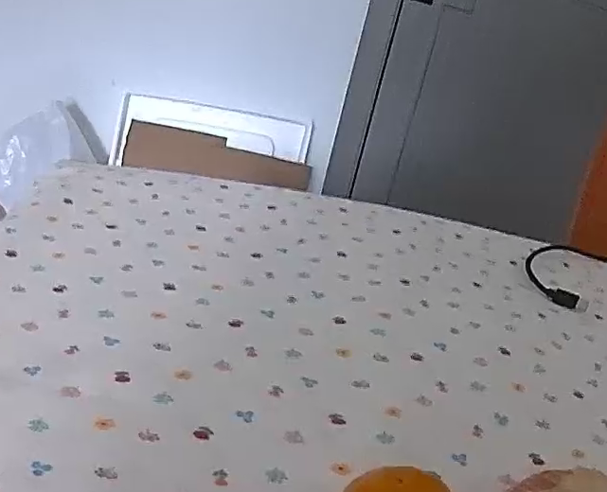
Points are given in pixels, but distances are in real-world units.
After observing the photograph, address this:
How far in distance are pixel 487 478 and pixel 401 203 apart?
1.534m

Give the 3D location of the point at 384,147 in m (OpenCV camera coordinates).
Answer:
(0.196, -0.246, 1.722)

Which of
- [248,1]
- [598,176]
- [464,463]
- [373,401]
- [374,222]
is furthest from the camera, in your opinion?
[248,1]

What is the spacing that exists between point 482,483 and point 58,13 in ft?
5.402

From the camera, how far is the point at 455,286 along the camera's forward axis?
432mm

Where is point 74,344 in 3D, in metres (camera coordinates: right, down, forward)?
(-0.099, 0.040, 0.290)

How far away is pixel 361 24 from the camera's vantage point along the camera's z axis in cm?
163.5

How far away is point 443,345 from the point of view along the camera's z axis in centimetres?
35.5

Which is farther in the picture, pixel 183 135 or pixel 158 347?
pixel 183 135

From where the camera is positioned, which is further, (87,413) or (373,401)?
(373,401)

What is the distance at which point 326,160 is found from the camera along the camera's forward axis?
5.737 ft

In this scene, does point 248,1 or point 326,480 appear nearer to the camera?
point 326,480

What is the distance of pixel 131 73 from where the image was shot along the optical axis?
65.54 inches

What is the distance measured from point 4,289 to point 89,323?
5.3cm

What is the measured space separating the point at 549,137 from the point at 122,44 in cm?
107.4

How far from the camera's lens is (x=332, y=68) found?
1675mm

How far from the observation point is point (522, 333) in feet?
1.272

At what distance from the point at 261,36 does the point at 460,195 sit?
0.631 meters

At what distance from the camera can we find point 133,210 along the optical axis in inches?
17.38

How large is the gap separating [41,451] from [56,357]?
61 mm

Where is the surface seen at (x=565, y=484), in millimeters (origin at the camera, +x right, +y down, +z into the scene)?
(95, 84, 230)

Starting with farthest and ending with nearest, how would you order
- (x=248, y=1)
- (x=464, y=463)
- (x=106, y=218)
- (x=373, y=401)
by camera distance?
(x=248, y=1)
(x=106, y=218)
(x=373, y=401)
(x=464, y=463)

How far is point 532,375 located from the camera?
0.346m
